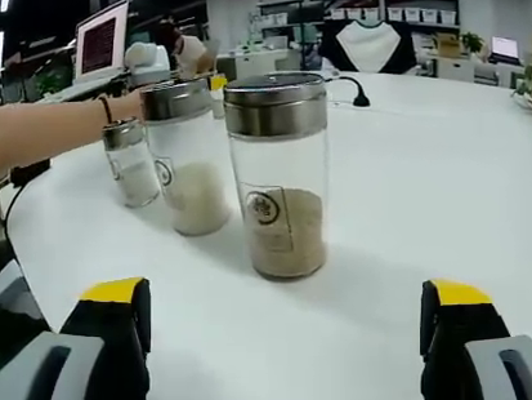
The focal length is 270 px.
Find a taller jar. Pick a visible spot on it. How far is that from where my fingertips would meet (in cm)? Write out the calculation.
Where the fingertips would meet: at (309, 271), depth ≈ 12.8 cm
Taller jar: at (276, 112), depth ≈ 12.0 cm
Forward = object depth - fingertip depth = 12.0 - 12.8 = -0.8 cm
Right of the fingertips ≈ -1.6 cm
Down from the fingertips ≈ -7.7 cm
Straight-line distance = sqrt(forward^2 + right^2 + down^2) = sqrt((-0.8)^2 + (-1.6)^2 + (-7.7)^2) = 7.9 cm
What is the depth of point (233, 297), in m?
0.15
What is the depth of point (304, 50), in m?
3.85
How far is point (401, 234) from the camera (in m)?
0.19
